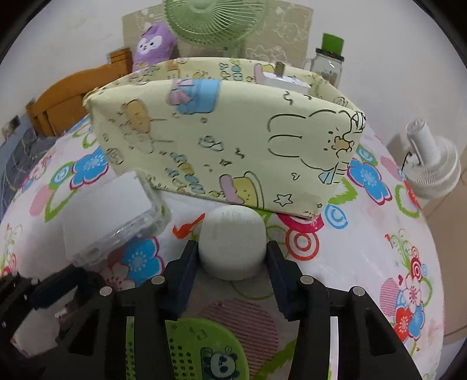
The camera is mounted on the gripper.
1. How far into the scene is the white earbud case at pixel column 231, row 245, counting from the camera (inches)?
4.2in.
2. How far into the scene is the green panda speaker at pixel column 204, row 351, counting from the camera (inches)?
3.0in.
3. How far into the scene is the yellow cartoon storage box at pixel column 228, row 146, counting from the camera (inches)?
3.9in.
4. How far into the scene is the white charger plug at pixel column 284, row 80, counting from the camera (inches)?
5.2in.
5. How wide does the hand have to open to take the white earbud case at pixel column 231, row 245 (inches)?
1.7in.
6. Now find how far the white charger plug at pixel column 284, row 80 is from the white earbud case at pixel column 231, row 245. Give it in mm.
147mm.
